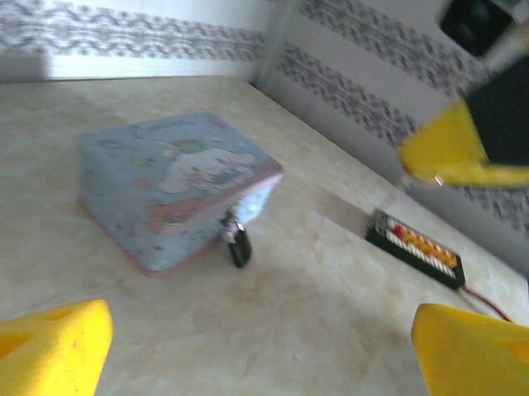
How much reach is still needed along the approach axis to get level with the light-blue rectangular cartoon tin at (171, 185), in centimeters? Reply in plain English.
Ignoring sideways offset, the light-blue rectangular cartoon tin at (171, 185) is ahead of the fingertips along the gripper's pointing direction by 19 cm.
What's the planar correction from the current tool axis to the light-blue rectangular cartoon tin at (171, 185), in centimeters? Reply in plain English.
To line the gripper up with the light-blue rectangular cartoon tin at (171, 185) in its own frame, it should move 8 cm left and 4 cm down.
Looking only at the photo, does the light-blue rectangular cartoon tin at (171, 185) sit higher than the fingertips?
Yes.
